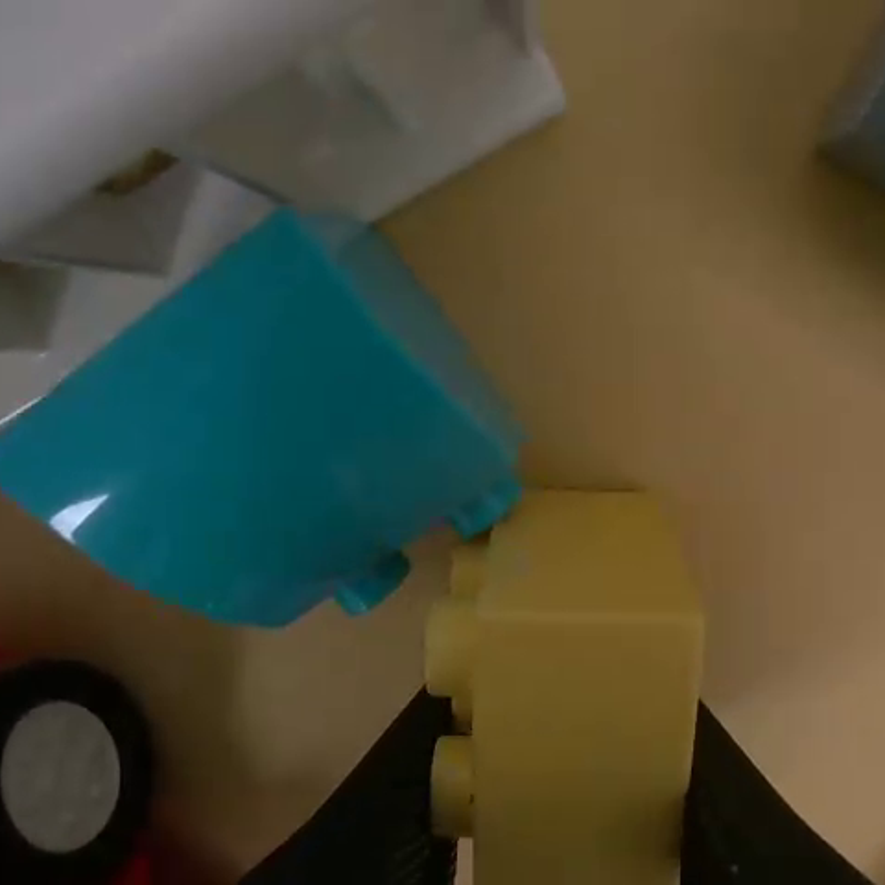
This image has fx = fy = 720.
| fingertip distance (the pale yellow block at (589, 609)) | 0.041 metres. |
